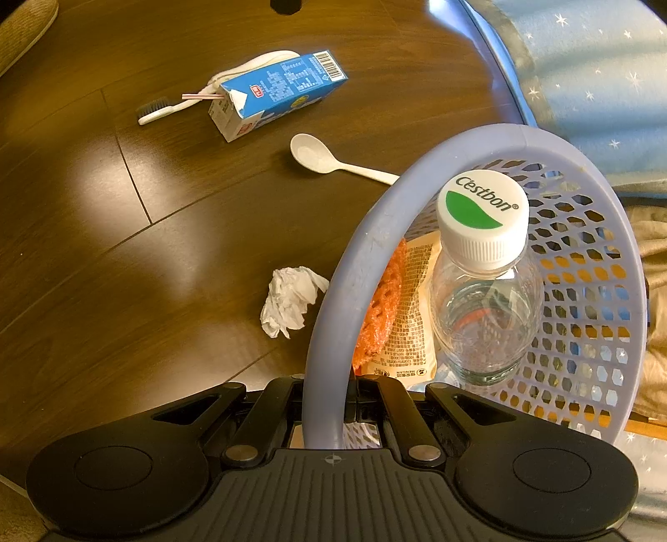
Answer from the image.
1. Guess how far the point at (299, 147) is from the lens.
23.7 cm
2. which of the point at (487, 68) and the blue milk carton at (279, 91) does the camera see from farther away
the point at (487, 68)
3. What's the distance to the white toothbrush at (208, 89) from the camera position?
18.8 cm
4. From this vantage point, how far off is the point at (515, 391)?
19.1 cm
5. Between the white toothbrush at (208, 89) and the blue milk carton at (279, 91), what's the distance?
6.0 cm
